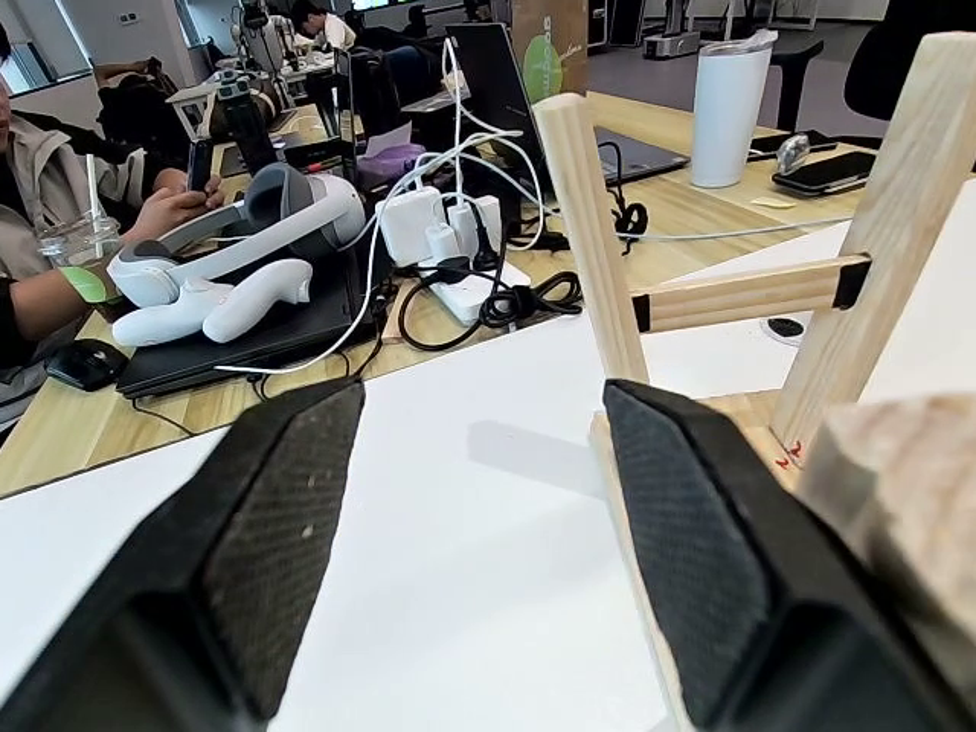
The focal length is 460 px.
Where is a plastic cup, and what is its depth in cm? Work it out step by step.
Location: (729, 84)
Edge pixels: (696, 103), (757, 114)
Apparent span = √((757 - 696)² + (114 - 103)²) = 62 px
True span ≈ 8.1 cm
Depth = focal length × true span / apparent span = 460 × 8.1 / 62 = 60.1 cm
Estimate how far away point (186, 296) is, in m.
0.493
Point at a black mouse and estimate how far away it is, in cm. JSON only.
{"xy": [86, 365], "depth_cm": 52.2}
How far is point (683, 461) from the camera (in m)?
0.066
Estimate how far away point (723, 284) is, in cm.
23.4
